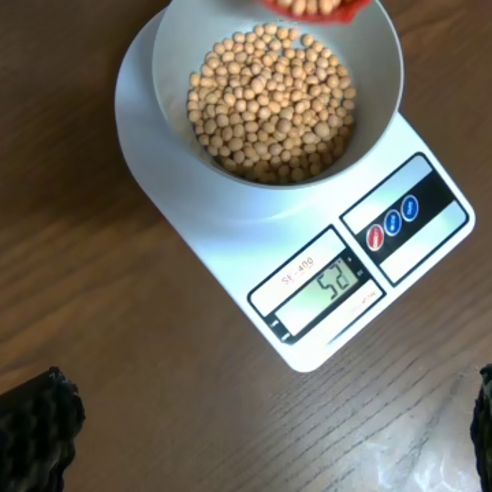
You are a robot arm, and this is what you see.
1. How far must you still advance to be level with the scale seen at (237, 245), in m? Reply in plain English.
The approach-axis offset between the TCP and the scale seen at (237, 245) is 0.160m.
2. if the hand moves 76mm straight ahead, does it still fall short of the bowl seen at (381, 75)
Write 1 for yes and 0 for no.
1
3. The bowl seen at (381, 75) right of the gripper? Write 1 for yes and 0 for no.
1
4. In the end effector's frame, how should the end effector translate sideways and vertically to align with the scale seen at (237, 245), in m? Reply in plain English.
In the end effector's frame, pointing the fingers straight at the scale seen at (237, 245) calls for a shift of 0.025m left and 0.039m down.
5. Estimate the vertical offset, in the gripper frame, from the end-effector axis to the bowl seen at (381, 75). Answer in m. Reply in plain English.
In the end effector's frame, the vertical correction needed to align with the bowl seen at (381, 75) is 0.051m up.
